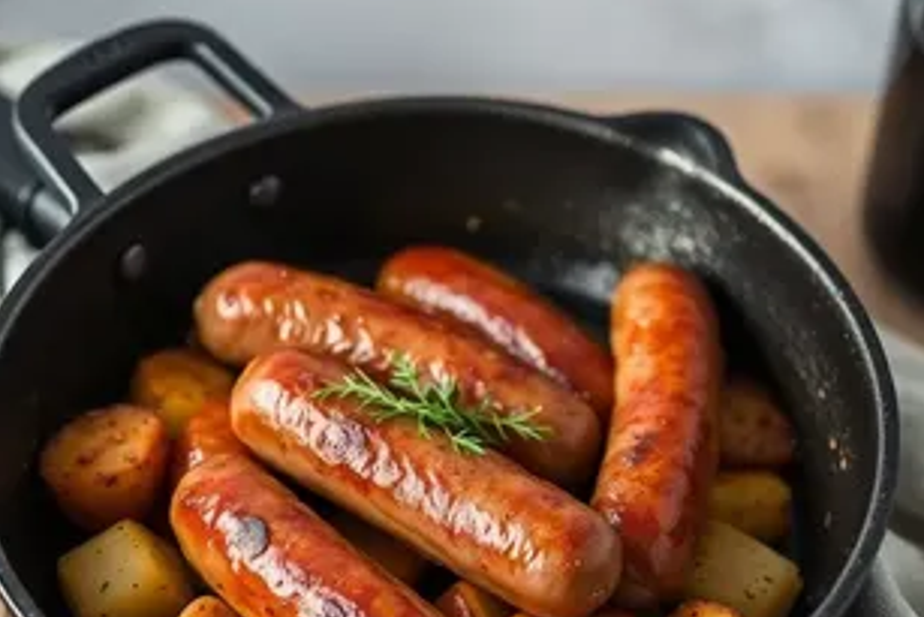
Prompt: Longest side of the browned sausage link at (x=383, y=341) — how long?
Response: Around 4.7 inches.

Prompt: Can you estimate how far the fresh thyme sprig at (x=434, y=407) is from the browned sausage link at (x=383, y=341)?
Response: Around 1.3 inches.

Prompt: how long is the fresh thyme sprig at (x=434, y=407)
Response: Around 2.5 inches.

